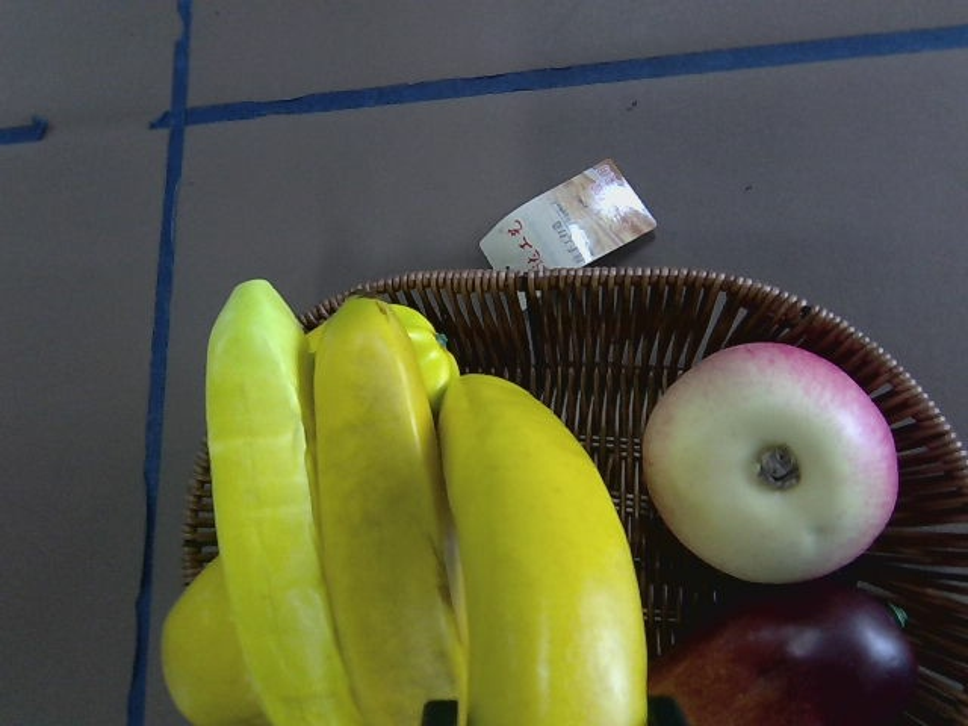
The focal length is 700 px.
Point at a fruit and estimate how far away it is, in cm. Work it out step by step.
Location: (772, 460)
Edge pixels: (688, 547), (853, 381)
Size in the image = √((853 - 688)² + (547 - 381)²) = 234 px
Real size ≈ 7.7 cm
Depth = focal length · real size / size in the image = 700 · 7.7 / 234 = 23.0 cm
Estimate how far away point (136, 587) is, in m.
0.36
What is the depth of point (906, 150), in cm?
29.4
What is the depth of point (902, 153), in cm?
29.4
